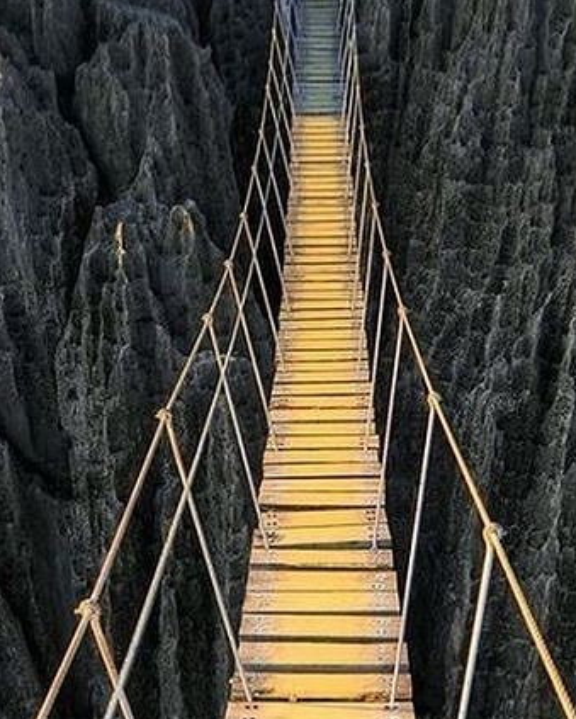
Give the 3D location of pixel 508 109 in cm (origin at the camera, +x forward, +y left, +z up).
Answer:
(1091, -227, 255)

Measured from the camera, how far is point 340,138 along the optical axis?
47.1ft

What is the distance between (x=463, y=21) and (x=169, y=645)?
303 inches

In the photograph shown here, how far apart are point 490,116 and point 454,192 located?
86 centimetres

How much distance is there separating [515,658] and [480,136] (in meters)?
5.38

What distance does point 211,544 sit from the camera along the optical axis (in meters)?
11.4

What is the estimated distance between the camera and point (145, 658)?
39.2 feet

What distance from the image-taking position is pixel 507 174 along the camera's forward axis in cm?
1093

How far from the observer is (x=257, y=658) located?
5.71 metres

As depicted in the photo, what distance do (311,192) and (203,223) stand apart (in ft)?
4.64

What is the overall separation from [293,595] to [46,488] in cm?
701

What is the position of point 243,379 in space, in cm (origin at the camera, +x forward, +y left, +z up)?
(1172, 49, -24)

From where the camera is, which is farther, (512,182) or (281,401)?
(512,182)

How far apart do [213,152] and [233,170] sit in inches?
24.7

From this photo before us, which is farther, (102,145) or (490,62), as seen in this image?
(102,145)

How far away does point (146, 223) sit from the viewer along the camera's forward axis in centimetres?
1231

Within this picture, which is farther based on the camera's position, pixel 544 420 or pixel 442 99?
pixel 442 99

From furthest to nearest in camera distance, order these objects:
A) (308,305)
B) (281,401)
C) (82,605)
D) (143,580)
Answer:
(143,580)
(308,305)
(281,401)
(82,605)

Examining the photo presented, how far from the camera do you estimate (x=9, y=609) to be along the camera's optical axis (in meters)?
11.9

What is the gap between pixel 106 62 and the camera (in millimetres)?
13366

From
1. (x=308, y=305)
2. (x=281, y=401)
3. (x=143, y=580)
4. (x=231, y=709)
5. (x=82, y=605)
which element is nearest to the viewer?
(x=82, y=605)

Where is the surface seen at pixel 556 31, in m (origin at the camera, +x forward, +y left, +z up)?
(10.73, -2.70, 3.29)

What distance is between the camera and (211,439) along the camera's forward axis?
1159cm
